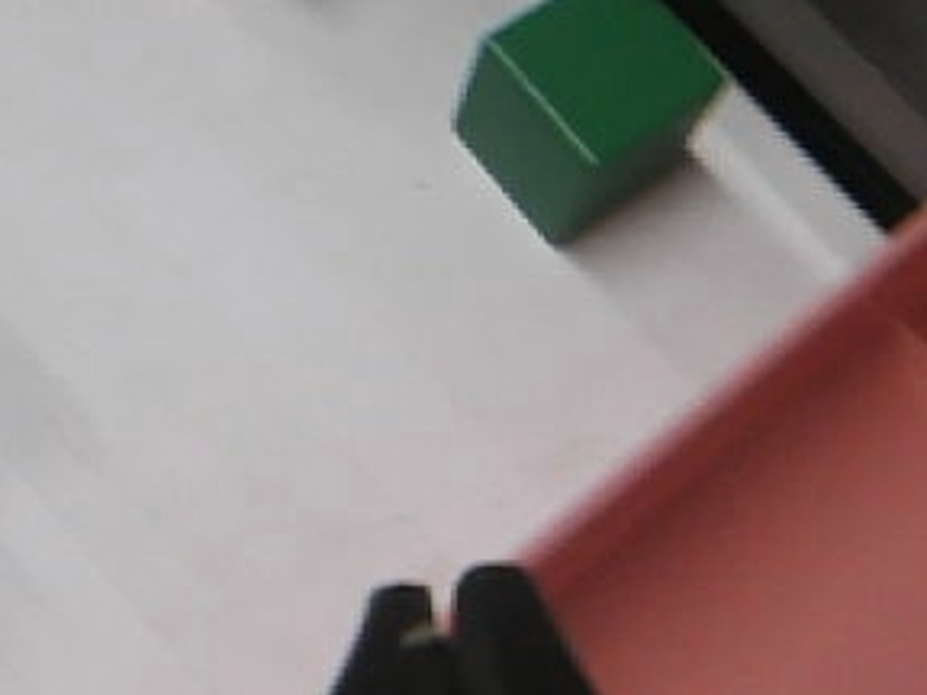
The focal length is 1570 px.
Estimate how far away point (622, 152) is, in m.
0.380
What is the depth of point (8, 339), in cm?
39.0
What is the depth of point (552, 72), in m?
0.381
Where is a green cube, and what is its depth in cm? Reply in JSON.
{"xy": [590, 91], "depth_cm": 38.2}
